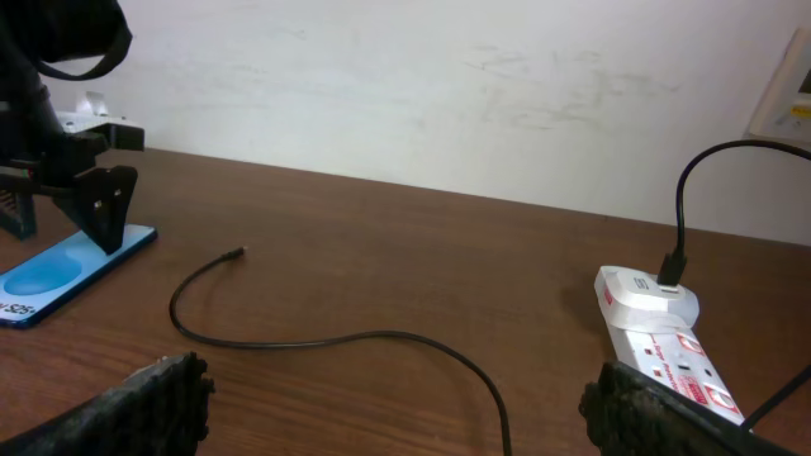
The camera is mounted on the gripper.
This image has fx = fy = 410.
Which way, and how far, should the hand shift sideways to be centered on the white adapter at pixel [649, 310]? Roughly is fine.
Answer:
Right 20 cm
fingertips to the white adapter at pixel [649, 310], forward component along the gripper's axis only? Roughly is fine.
Answer:
Approx. 20 cm
